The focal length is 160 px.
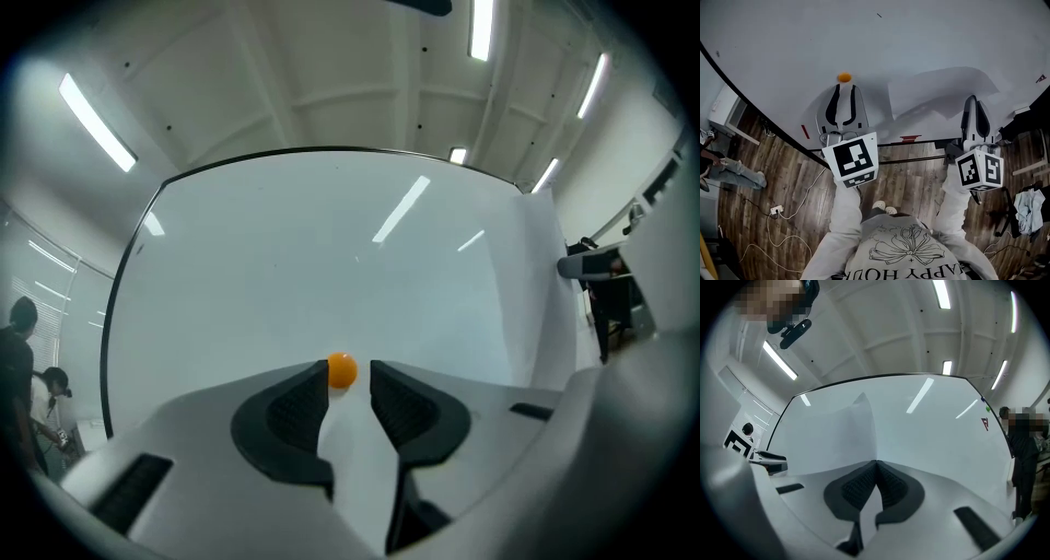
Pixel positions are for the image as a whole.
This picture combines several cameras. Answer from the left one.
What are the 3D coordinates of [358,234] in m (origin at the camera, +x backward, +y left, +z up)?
(-0.202, -0.012, 0.056)

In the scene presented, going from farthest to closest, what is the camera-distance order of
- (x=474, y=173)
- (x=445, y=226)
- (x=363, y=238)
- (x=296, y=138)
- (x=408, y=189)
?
(x=296, y=138), (x=474, y=173), (x=408, y=189), (x=445, y=226), (x=363, y=238)

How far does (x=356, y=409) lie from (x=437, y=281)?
0.160 meters

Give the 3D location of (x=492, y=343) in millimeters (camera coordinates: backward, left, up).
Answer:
(-157, -174, -77)

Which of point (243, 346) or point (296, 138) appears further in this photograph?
point (296, 138)

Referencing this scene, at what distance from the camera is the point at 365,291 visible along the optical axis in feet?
0.556

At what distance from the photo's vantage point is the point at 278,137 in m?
1.713

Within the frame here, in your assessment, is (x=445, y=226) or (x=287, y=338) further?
(x=445, y=226)

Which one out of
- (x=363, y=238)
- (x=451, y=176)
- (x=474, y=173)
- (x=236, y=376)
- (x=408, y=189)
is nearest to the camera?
(x=236, y=376)

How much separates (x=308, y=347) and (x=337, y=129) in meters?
2.779

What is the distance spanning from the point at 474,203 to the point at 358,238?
289 mm

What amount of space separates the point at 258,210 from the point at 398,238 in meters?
0.197

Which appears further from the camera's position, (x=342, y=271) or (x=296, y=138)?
(x=296, y=138)

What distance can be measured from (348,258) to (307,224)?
71mm

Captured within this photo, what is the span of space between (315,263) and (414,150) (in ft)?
10.406

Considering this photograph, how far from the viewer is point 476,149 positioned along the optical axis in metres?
2.088

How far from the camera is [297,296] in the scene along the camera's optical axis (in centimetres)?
15.9

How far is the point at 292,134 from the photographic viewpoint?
174.9cm

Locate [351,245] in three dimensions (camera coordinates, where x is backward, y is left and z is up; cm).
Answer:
(-19.3, -0.2, 4.1)

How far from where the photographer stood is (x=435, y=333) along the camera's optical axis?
157 mm

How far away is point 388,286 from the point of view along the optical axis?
175 millimetres

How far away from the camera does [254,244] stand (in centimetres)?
18.0

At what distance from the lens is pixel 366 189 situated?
24.7 cm
